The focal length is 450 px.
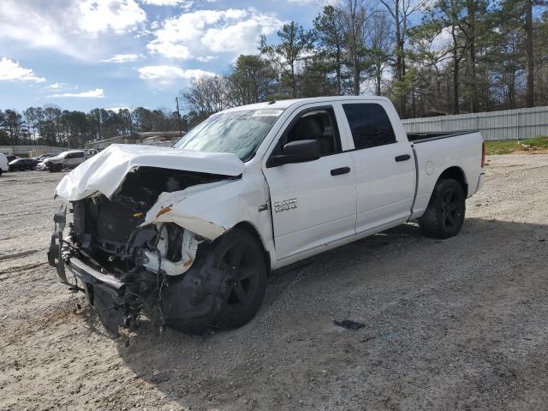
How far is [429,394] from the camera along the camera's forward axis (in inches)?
110

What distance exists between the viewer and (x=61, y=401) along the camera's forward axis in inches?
119

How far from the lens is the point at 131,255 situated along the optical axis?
11.6 feet

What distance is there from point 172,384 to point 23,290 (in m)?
3.09

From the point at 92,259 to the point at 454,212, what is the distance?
4878 millimetres

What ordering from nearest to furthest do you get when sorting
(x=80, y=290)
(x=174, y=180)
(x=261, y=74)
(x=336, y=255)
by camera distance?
(x=174, y=180), (x=80, y=290), (x=336, y=255), (x=261, y=74)

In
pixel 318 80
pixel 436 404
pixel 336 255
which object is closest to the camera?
pixel 436 404

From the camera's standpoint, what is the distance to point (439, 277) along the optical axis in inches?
188

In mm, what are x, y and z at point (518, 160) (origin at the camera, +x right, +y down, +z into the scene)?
(9034, -1661, 16484)

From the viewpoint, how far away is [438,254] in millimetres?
5594

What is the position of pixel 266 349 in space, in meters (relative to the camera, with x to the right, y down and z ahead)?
(-0.06, 1.13, 3.50)

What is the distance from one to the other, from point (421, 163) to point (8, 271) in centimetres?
572

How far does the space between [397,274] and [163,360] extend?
2.73 m

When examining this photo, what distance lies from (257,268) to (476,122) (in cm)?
3030

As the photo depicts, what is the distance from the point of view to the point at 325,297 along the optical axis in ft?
14.6

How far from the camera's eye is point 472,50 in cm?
3809

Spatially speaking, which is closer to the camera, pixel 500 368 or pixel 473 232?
pixel 500 368

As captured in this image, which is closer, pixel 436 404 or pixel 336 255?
pixel 436 404

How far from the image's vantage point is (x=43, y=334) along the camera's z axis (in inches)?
160

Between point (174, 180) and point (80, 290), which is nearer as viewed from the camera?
point (174, 180)

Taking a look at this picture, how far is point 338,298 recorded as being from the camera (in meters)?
4.40

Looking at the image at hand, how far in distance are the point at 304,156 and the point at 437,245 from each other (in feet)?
9.80

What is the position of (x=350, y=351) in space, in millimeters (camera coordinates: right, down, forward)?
(579, 1103, 3371)
